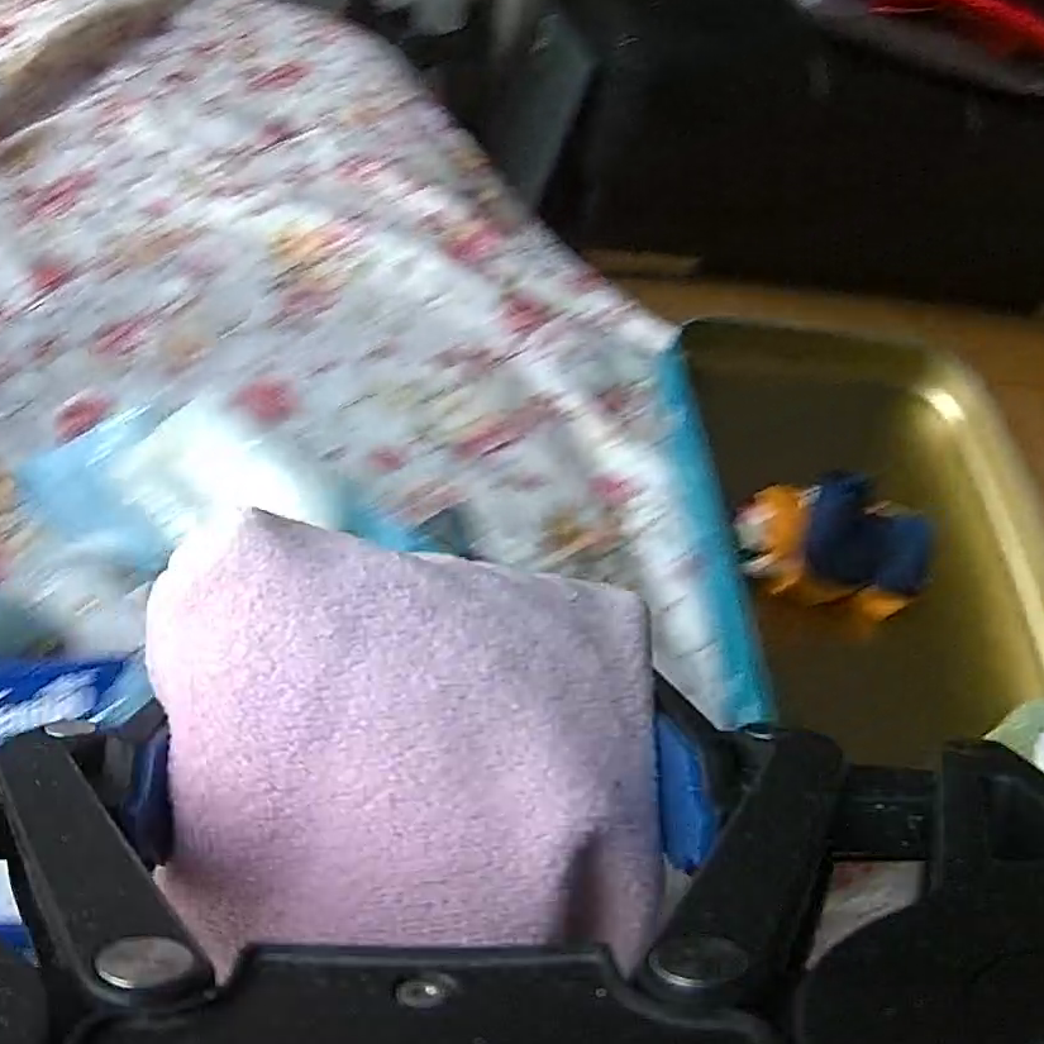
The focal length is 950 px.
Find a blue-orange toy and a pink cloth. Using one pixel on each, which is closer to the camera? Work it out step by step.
Blue-orange toy: pixel (823, 544), depth ≈ 36.8 cm
Pink cloth: pixel (408, 744), depth ≈ 10.9 cm
Comparison: 10.9 < 36.8
Closer: pink cloth
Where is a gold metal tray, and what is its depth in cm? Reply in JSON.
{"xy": [787, 401], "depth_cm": 48.8}
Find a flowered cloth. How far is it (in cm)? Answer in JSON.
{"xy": [119, 179], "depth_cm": 53.3}
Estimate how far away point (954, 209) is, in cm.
104.6
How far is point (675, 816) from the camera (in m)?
0.11
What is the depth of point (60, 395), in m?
0.41
